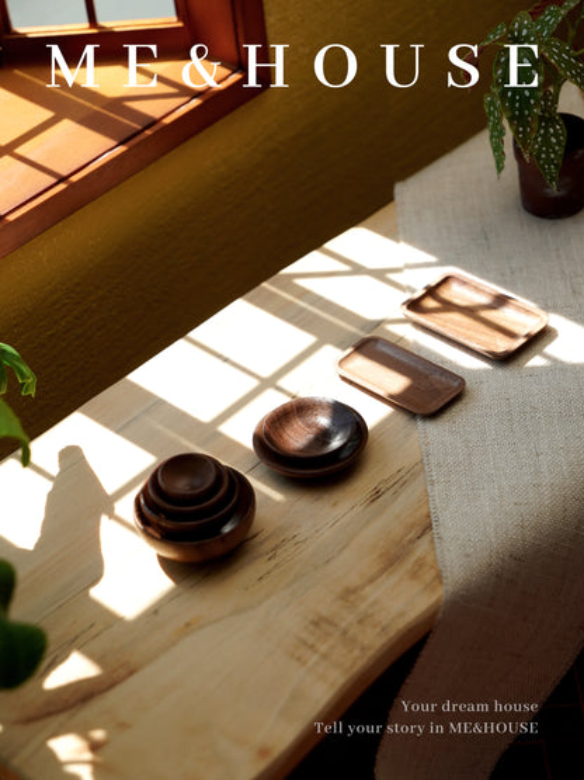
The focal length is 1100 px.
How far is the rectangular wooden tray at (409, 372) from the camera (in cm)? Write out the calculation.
Opposite edges: (347, 351), (451, 403)
Actual size ≈ 19.9 cm
Size in pixels = √((451 - 347)² + (403 - 351)²) = 116 px
Depth = focal length × actual size / size in pixels = 1100 × 19.9 / 116 = 188.7 cm
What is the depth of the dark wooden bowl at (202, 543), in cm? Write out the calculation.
Opposite edges: (137, 530), (256, 497)
Actual size ≈ 17.6 cm
Size in pixels = √((256 - 137)² + (530 - 497)²) = 123 px
Depth = focal length × actual size / size in pixels = 1100 × 17.6 / 123 = 157.4 cm
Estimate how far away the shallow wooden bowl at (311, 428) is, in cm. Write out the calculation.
Opposite edges: (256, 431), (366, 425)
Actual size ≈ 17.8 cm
Size in pixels = √((366 - 256)² + (431 - 425)²) = 110 px
Depth = focal length × actual size / size in pixels = 1100 × 17.8 / 110 = 178.0 cm
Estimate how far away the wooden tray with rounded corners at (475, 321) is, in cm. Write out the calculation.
Opposite edges: (421, 290), (532, 342)
Actual size ≈ 22.1 cm
Size in pixels = √((532 - 421)² + (342 - 290)²) = 123 px
Depth = focal length × actual size / size in pixels = 1100 × 22.1 / 123 = 197.6 cm
